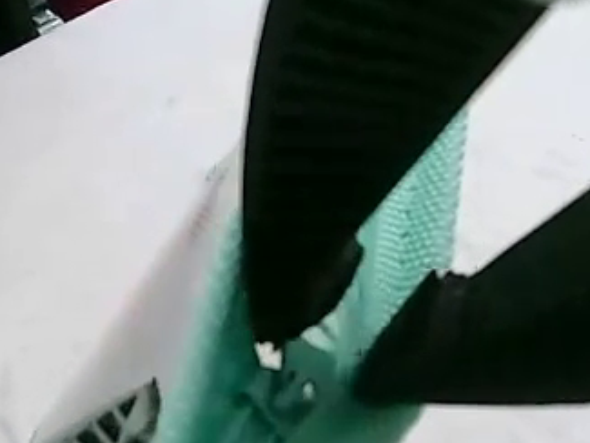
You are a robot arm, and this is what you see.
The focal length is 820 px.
Q1. Please report the distance between the lens and the point at x=523, y=354.
A1. Close to 10.4 cm.

Q2. the depth at the point at x=327, y=135?
A2. Estimated at 9.3 cm.

Q3. Let me check the distance from the point at x=365, y=111 to the point at x=523, y=354.
A3. 3.7 cm

Q4. i need the depth for the point at x=376, y=69
A4. The depth is 8.7 cm.

Q5. Between the point at x=309, y=97 and the point at x=327, y=135, how far is it?
A5. 0.6 cm or so.

